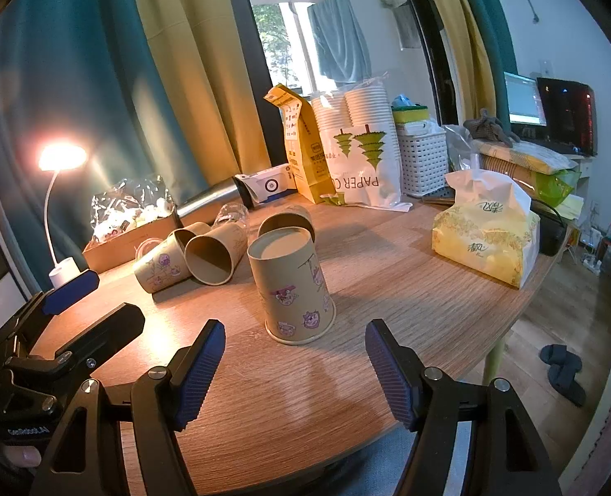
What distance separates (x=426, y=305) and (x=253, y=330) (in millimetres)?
170

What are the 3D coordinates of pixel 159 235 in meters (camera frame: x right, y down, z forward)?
(-0.326, -0.029, 0.498)

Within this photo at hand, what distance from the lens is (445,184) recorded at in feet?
1.396

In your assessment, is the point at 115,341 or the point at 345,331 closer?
the point at 115,341

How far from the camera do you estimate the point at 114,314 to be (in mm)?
93

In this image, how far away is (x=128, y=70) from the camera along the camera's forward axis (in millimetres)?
365

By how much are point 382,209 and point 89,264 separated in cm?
65.4

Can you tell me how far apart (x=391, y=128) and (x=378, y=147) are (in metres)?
0.042

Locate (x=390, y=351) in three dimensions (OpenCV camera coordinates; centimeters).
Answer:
(3.4, 4.0, 8.9)

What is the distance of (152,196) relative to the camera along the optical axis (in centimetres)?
53.3

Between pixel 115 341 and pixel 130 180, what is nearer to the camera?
pixel 115 341

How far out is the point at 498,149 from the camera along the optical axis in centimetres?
32.2

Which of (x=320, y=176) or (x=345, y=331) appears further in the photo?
(x=320, y=176)

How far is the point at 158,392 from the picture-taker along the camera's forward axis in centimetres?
6.1

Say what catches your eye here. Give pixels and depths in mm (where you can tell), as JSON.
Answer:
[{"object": "tissue pack", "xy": [484, 229], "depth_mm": 217}, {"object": "lamp", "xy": [64, 157]}, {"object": "white basket", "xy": [422, 159], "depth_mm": 390}]

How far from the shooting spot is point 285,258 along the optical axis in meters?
0.183

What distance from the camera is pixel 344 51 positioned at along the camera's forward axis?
120.6cm

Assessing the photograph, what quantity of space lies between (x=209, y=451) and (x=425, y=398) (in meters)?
0.155
